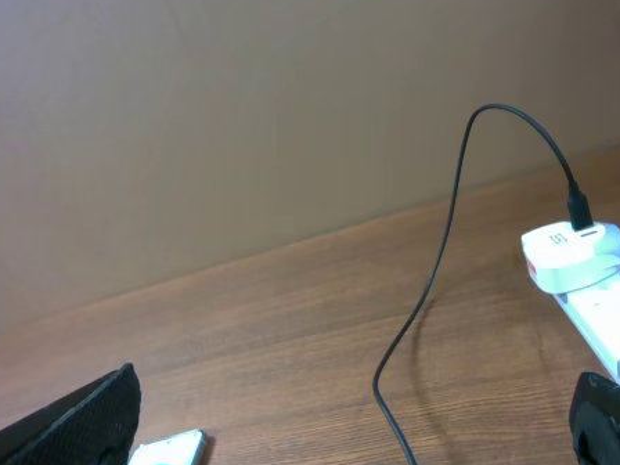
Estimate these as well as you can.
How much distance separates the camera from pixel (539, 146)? 54.9 cm
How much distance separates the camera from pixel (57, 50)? 58.8 cm
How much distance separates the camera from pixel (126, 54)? 57.7 cm
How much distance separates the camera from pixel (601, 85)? 50.5 cm
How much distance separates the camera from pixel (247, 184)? 63.5 cm
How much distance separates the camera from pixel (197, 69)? 57.2 cm
